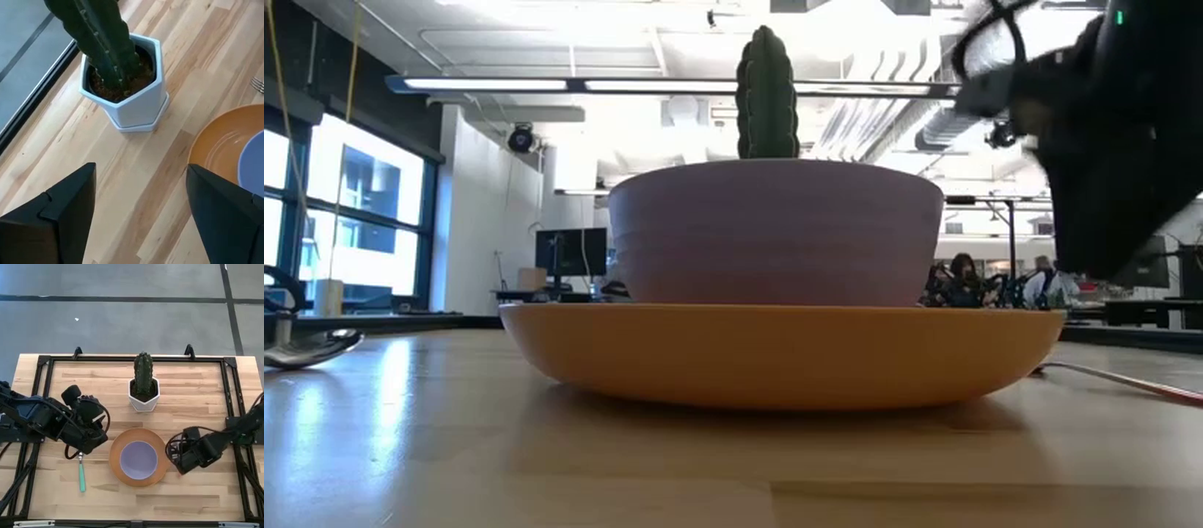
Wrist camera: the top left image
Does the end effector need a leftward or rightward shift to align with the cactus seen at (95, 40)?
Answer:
left
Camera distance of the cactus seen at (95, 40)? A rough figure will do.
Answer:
28 cm
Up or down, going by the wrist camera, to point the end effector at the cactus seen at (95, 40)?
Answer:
up
